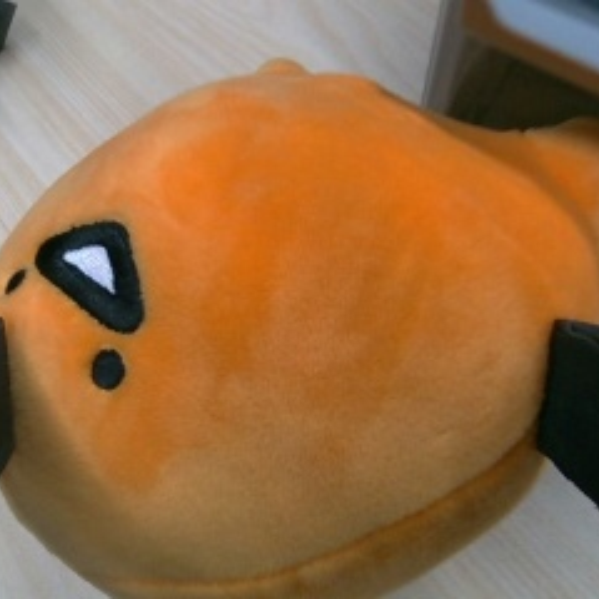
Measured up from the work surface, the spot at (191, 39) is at 0 centimetres.
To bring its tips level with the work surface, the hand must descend 8 centimetres.
